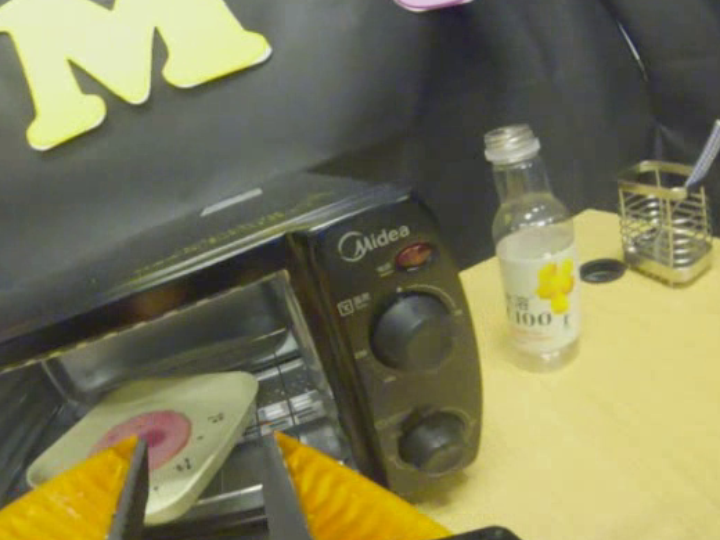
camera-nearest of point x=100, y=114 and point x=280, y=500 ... Point x=280, y=500
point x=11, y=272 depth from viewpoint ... 0.445 m
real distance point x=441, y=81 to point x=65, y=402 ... 0.658 m
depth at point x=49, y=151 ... 0.447 m
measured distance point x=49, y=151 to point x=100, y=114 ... 0.089 m
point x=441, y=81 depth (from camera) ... 0.591 m
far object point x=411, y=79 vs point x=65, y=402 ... Point x=411, y=79
